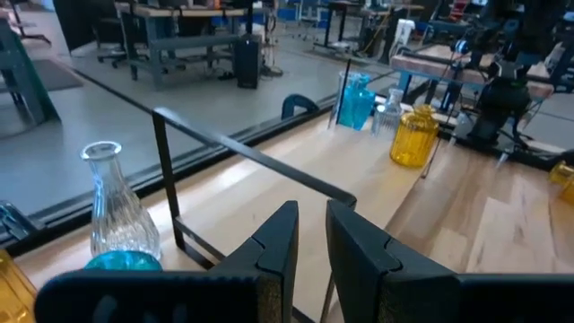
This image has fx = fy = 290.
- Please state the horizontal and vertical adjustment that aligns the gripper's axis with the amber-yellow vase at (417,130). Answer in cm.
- right: 18.6 cm and down: 4.8 cm
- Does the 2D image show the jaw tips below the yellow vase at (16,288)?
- no
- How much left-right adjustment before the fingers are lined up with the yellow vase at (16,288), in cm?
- left: 22.9 cm
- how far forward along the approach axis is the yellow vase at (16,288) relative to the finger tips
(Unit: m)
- 0.086 m
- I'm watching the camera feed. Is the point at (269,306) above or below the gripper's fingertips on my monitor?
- below
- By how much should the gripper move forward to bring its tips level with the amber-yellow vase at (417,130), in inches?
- 13.3 in
